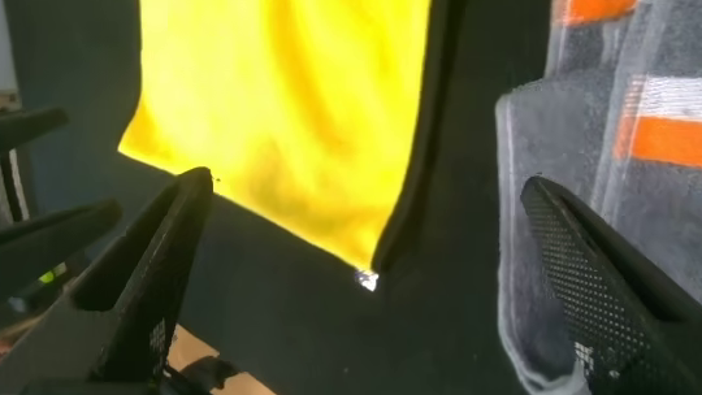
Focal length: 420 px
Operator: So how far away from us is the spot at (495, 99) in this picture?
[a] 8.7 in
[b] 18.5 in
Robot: a
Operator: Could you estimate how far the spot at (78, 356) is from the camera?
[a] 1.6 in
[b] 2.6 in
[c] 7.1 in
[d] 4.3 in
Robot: b
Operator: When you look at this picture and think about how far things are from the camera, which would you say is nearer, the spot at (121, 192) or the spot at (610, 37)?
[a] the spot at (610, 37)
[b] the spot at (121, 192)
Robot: a
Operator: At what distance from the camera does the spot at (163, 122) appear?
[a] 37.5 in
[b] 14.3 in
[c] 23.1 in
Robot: b
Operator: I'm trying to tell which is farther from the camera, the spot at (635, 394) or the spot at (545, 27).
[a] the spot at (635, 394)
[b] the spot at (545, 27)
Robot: b
